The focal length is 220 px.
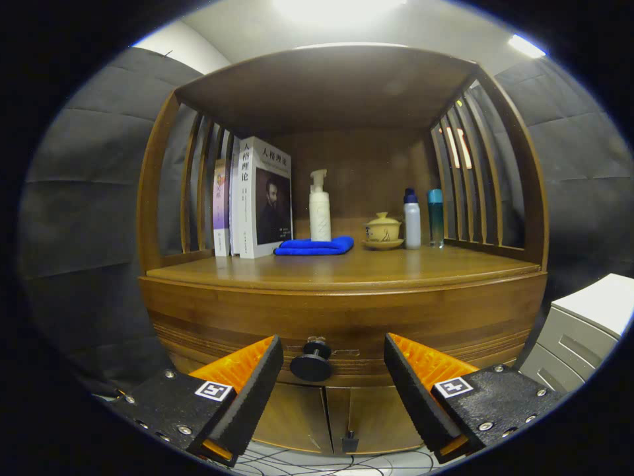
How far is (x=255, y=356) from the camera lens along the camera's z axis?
0.375 ft

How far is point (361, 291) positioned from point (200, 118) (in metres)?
0.481

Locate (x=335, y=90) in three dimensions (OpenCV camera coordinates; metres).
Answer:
(0.030, -0.340, 0.334)

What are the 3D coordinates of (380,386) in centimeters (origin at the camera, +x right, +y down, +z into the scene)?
(6.7, 18.7, 17.6)

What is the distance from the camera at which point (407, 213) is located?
404 mm

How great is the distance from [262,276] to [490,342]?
0.918 feet

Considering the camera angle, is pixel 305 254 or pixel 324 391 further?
pixel 305 254

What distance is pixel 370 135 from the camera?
522 millimetres

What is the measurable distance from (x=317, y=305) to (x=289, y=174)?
1.381 ft

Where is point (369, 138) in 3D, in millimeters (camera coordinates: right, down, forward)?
(139, -315, 523)

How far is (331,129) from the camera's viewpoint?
53.6 cm

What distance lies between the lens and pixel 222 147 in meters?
0.445

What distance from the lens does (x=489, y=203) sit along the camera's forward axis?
277 millimetres

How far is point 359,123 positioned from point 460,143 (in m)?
0.269

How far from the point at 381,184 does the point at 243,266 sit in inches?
16.05

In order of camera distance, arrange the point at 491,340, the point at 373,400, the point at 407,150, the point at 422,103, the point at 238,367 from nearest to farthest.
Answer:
the point at 238,367, the point at 491,340, the point at 373,400, the point at 422,103, the point at 407,150

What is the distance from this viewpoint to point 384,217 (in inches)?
17.05

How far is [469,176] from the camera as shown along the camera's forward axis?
13.39 inches

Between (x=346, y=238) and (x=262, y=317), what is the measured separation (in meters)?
0.319

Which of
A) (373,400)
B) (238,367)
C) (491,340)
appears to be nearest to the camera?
(238,367)

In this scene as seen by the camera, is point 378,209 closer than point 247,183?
No

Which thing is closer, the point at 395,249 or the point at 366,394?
the point at 366,394

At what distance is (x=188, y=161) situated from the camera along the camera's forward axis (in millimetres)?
335
